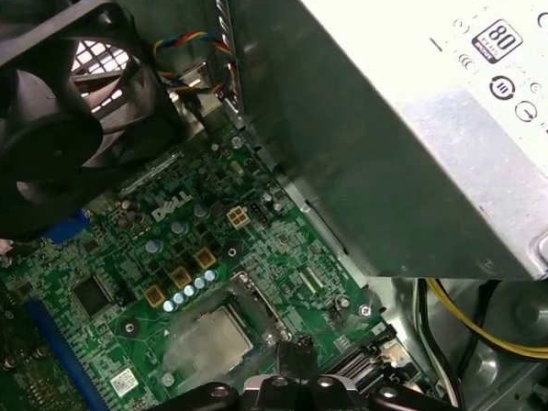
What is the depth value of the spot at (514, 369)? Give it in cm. 22.3cm
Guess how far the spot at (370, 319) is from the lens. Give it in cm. 21.8cm
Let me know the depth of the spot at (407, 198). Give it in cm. 11.5cm
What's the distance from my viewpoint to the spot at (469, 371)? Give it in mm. 224mm
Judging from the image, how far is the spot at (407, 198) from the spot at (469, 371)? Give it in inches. 6.8in
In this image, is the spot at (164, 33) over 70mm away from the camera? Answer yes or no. yes
